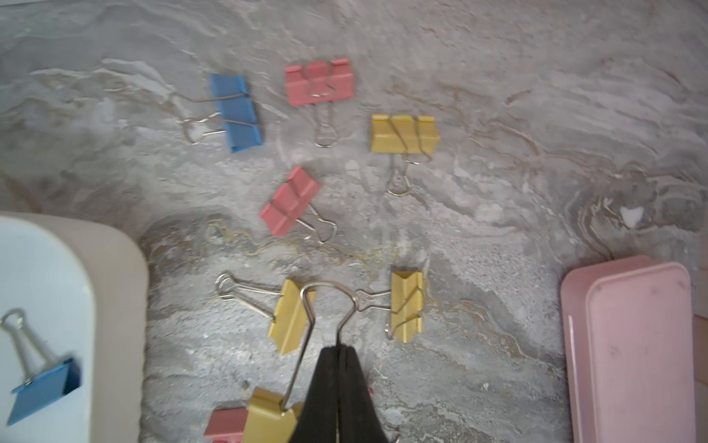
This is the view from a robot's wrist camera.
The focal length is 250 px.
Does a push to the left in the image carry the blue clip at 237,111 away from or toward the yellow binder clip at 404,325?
away from
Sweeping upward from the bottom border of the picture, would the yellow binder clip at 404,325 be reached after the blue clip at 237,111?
no
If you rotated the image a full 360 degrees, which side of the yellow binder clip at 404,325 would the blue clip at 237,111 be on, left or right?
left
